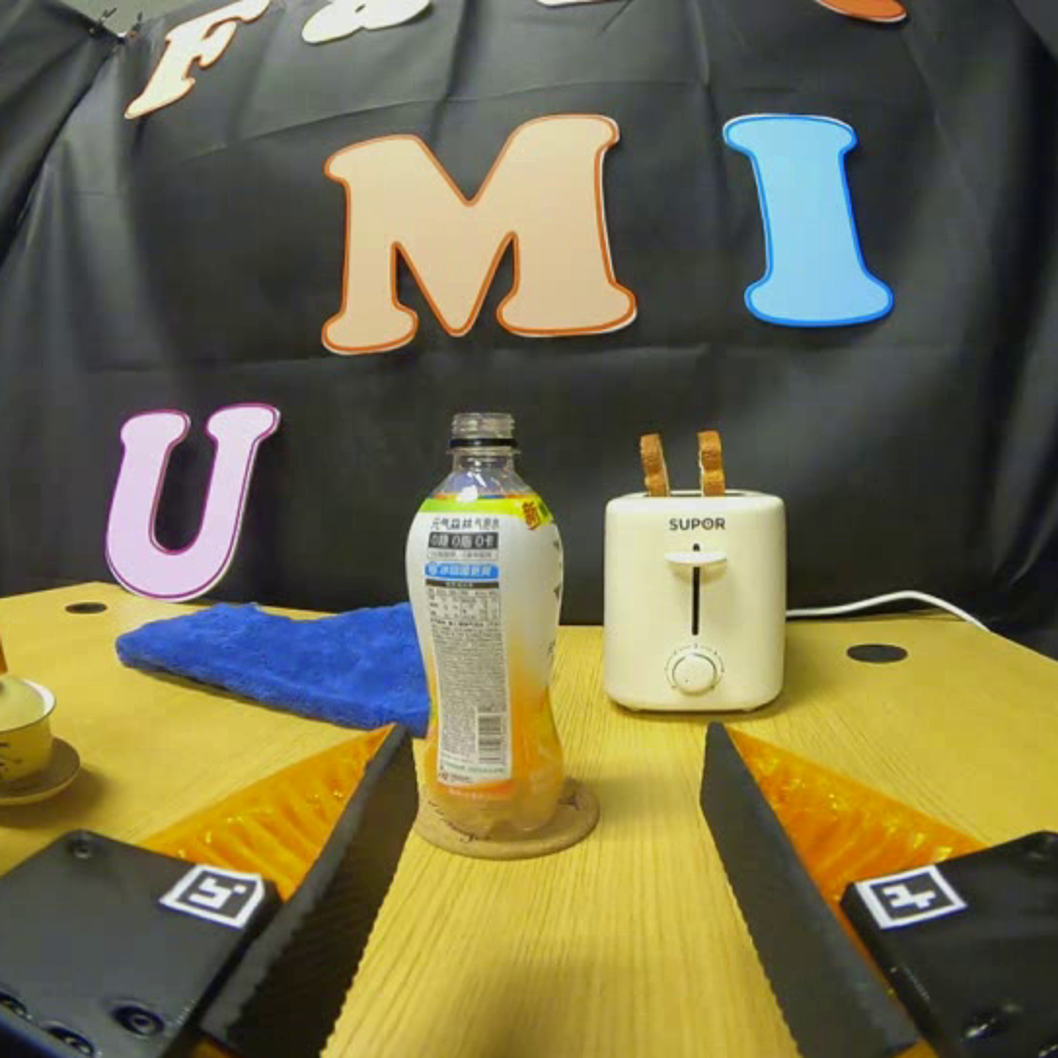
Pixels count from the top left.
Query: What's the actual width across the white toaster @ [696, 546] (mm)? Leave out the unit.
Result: 123
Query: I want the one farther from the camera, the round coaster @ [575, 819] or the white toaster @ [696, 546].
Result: white toaster
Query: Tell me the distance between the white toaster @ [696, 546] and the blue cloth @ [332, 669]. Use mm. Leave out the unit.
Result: 292
